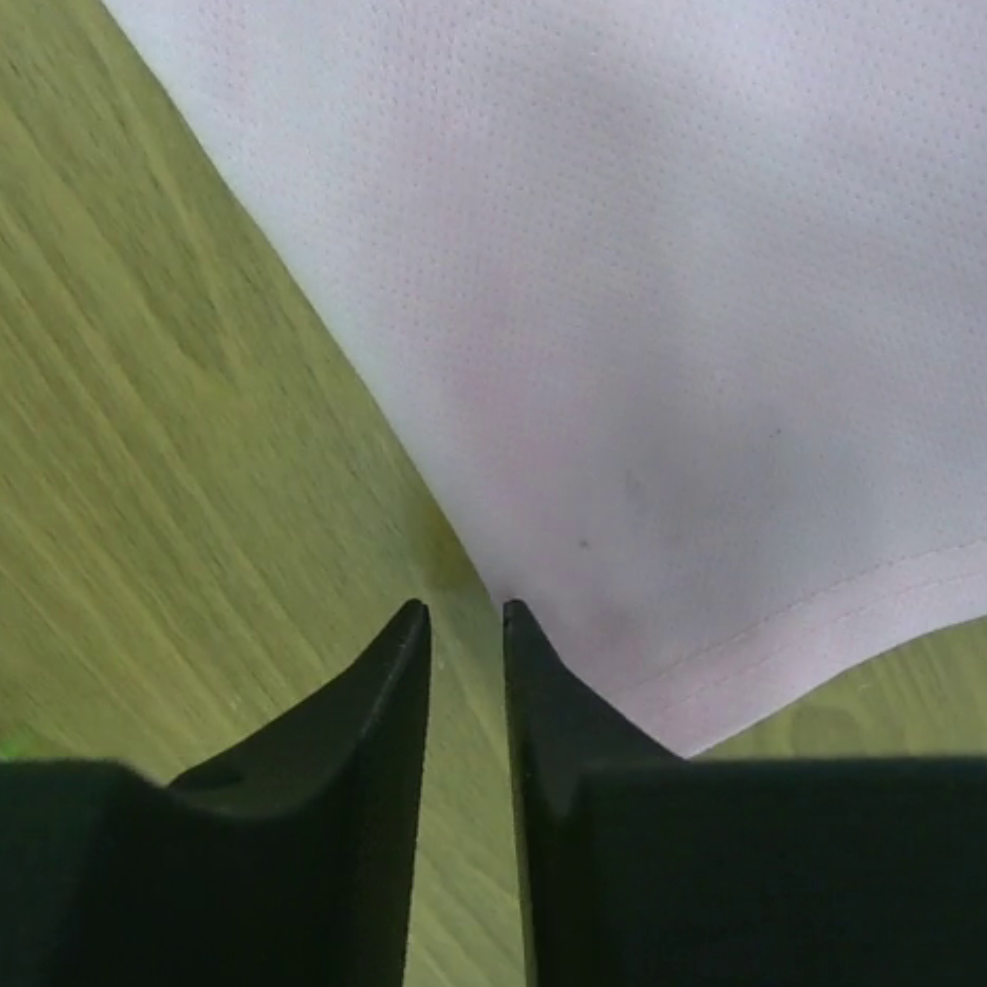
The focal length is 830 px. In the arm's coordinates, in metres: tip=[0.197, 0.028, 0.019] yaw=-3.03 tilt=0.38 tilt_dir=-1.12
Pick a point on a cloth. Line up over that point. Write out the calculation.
Cloth: at (747, 307)
Going straight down, the gripper lands at: (471, 584)
Gap right in the image ≈ 0.043 m
Gap up in the image ≈ 0.056 m
Image right, in the arm's axes = (cos(yaw), sin(yaw)) = (cos(-3.03), sin(-3.03)) = (-0.994, -0.111)
Image up, in the arm's axes = (-sin(yaw), cos(yaw)) = (0.111, -0.994)
Move = gap right · image right + gap up · image up = 0.043 · (-0.994, -0.111) + 0.056 · (0.111, -0.994) = (-0.037, -0.060) m
New position = tip + move = (0.197, 0.028) + (-0.037, -0.060) = (0.160, -0.032) m
Distance to move = √((-0.037)² + (-0.060)²) = 0.070 m
Lined up before the move (within 0.02 m)? 0.070 ≥ 0.02, so no
